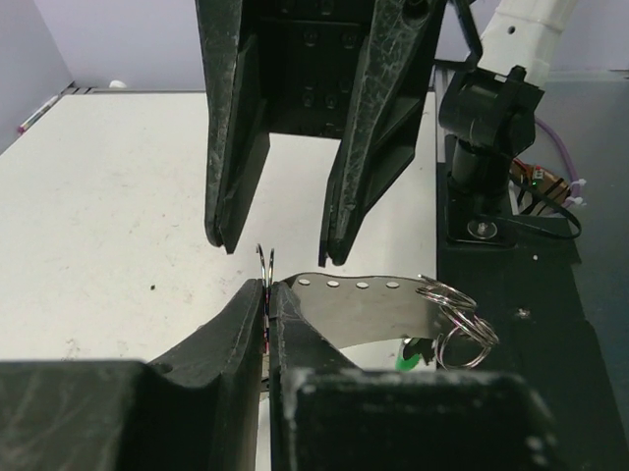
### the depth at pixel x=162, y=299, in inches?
About 17.7 inches.

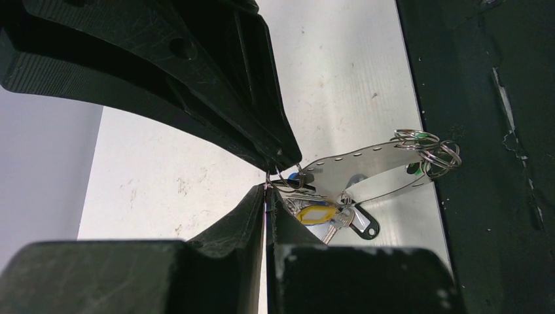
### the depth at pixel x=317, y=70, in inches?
About 13.9 inches.

